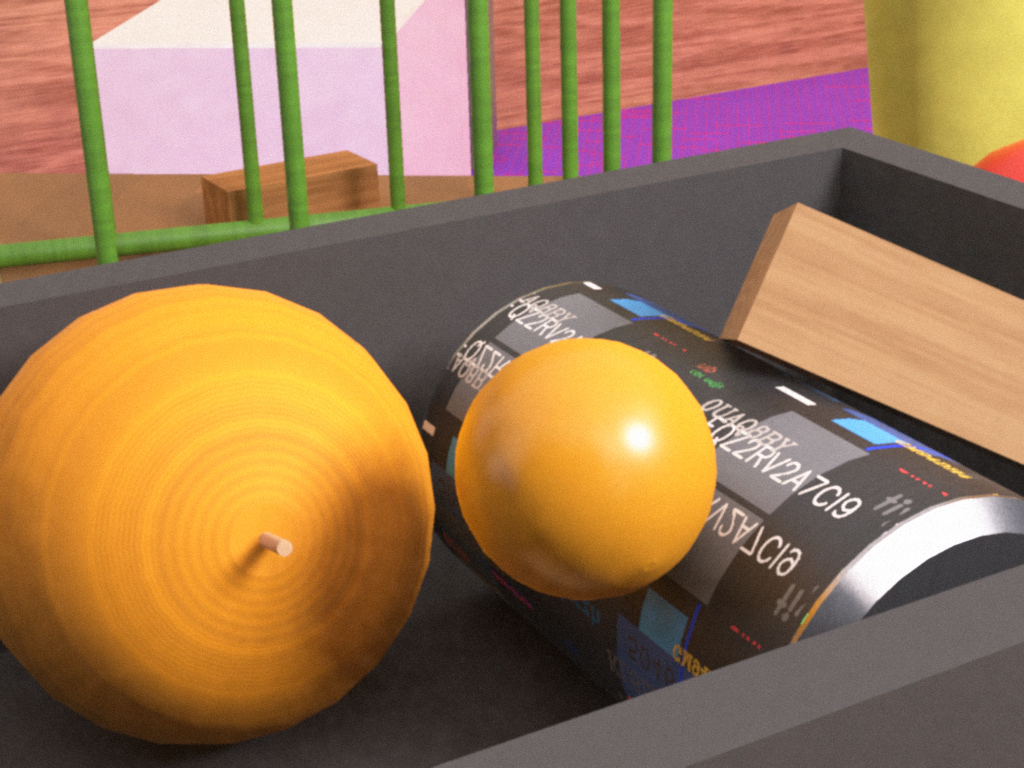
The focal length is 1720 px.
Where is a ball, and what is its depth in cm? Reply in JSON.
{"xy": [585, 469], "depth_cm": 24.3}
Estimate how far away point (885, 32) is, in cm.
52.5
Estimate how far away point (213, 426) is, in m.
0.276
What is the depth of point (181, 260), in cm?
34.5
